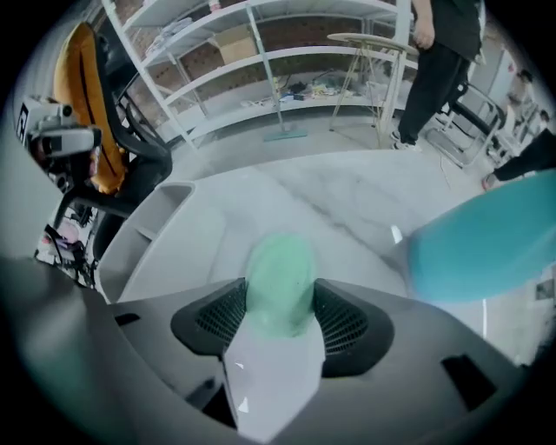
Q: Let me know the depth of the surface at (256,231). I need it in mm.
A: 135 millimetres.
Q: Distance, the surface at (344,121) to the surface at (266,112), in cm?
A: 68.5 centimetres
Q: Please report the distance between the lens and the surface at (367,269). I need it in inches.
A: The depth is 3.8 inches.
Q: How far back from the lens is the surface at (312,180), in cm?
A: Roughly 15.1 centimetres.
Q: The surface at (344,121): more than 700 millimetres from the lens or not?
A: Yes
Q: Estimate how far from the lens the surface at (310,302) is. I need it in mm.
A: About 82 millimetres.
